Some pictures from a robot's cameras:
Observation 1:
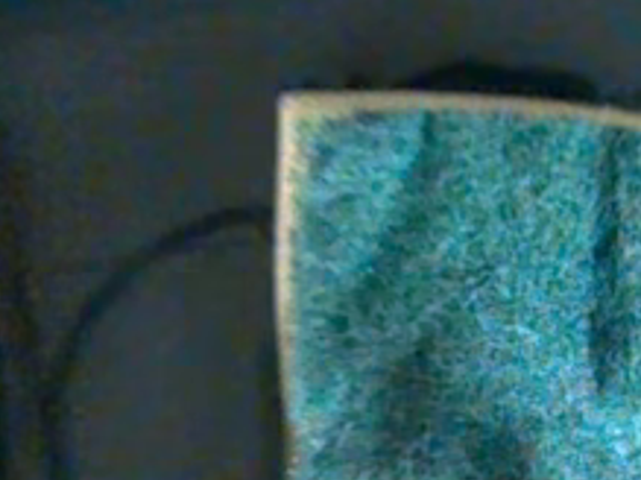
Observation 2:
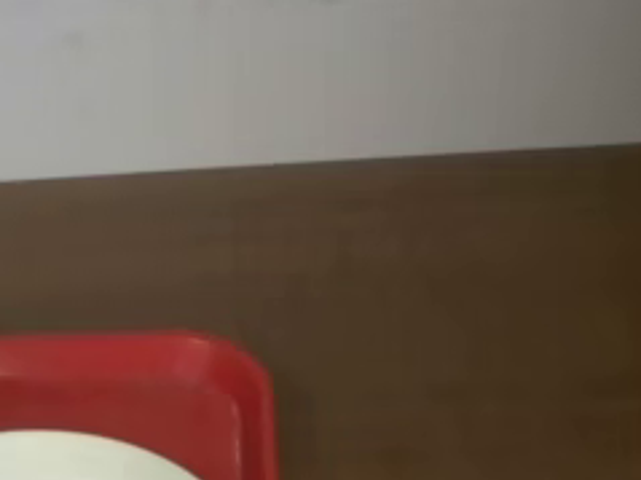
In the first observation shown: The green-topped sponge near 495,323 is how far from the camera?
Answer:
around 10.9 centimeters
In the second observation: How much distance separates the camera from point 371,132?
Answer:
around 63.2 centimeters
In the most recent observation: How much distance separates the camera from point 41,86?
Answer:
around 58.1 centimeters
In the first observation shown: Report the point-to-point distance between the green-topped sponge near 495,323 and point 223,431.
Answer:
around 4.7 centimeters
